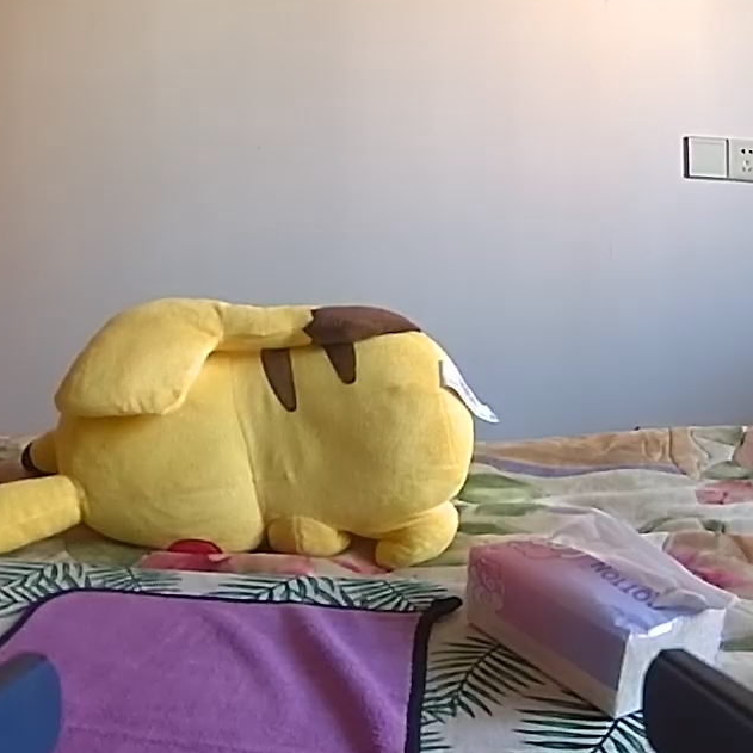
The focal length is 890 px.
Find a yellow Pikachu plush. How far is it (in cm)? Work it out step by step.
Location: (229, 425)
Endpoints: (207, 541), (213, 302)
Size in the image = √((213 - 207)² + (541 - 302)²) = 239 px
True size ≈ 21.4 cm
Distance from the camera = focal length × true size / size in the image = 890 × 21.4 / 239 = 79.7 cm
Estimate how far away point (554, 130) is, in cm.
162.7
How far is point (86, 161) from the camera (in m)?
1.758
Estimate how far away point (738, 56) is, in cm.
153.1
